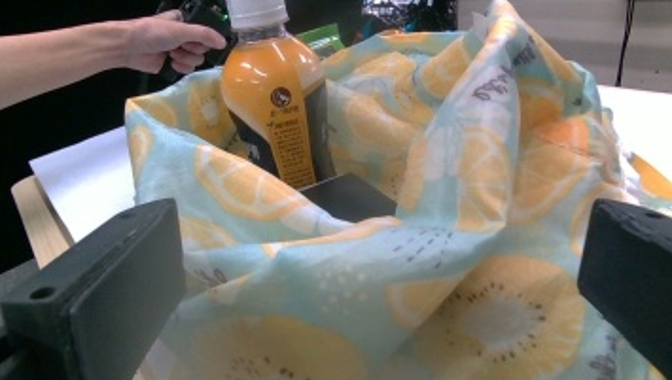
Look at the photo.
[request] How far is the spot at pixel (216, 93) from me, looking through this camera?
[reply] approximately 25.0 cm
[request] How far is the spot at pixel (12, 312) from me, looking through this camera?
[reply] approximately 5.4 cm
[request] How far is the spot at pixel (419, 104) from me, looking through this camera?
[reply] approximately 23.4 cm
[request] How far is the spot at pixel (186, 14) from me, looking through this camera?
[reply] approximately 50.6 cm
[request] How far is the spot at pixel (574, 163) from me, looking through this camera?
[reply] approximately 12.9 cm
